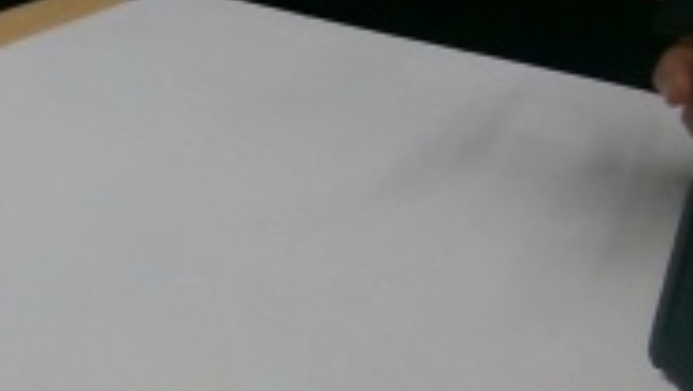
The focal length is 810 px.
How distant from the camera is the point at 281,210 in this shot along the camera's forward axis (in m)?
0.37

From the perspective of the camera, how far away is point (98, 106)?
17.61 inches

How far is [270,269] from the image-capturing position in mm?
330

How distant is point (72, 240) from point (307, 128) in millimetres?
169

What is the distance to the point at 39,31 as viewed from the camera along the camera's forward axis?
0.59 metres

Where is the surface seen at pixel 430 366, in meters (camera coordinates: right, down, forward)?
(0.028, 0.061, 0.292)

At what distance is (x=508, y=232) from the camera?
1.263 feet

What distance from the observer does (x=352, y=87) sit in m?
0.52

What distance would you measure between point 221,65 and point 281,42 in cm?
6.5

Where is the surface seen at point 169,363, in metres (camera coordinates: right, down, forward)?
(-0.061, 0.058, 0.270)

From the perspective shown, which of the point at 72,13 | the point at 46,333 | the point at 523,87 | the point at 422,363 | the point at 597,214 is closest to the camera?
the point at 46,333

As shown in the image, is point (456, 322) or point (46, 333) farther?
point (456, 322)

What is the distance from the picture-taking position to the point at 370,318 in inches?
12.27

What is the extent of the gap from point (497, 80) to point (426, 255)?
0.24m

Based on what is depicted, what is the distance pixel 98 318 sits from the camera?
0.28 m

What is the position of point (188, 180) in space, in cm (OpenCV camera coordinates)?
(-7.7, -0.7, 38.5)

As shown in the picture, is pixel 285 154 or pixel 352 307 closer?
pixel 352 307

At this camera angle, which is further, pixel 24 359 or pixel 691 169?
pixel 691 169

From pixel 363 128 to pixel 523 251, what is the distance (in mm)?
132

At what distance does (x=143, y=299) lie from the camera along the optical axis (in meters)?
0.30

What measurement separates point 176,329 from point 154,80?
24.4 cm

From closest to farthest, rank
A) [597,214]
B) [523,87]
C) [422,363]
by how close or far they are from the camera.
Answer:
[422,363] → [597,214] → [523,87]

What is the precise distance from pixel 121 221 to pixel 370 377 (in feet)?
0.44
